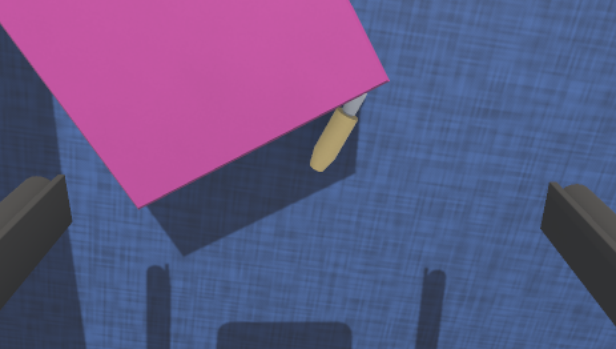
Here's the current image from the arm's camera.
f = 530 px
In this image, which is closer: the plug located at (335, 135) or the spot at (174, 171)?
the spot at (174, 171)

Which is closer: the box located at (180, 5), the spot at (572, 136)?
the box located at (180, 5)

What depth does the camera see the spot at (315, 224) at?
about 22.5 centimetres

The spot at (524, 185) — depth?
about 21.7 centimetres

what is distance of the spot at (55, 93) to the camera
about 13.7 centimetres

